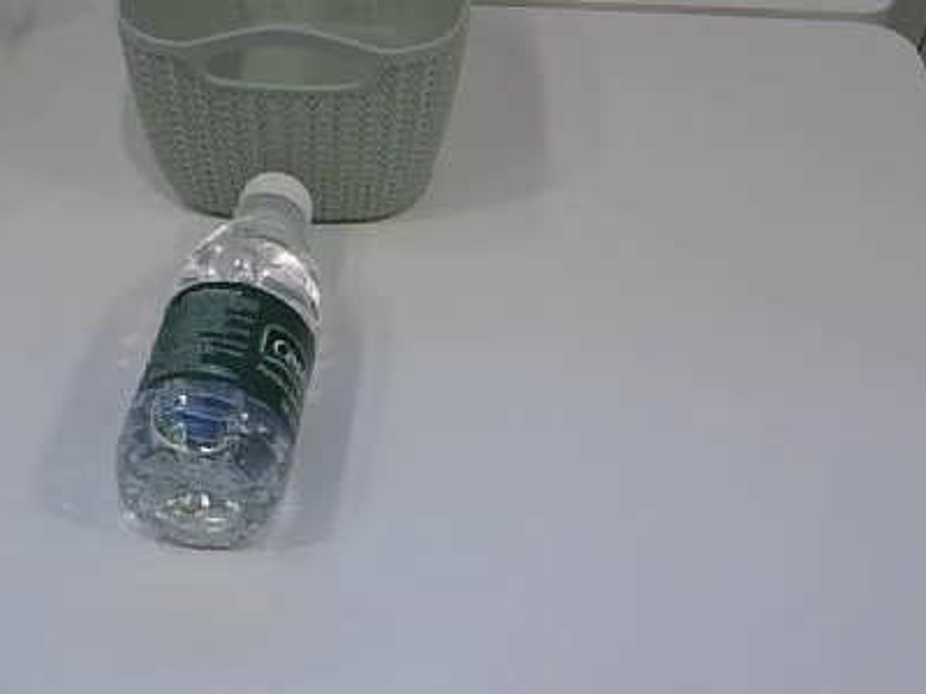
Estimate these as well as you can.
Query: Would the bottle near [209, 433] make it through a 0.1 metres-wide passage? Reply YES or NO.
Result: YES
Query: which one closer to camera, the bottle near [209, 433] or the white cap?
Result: the bottle
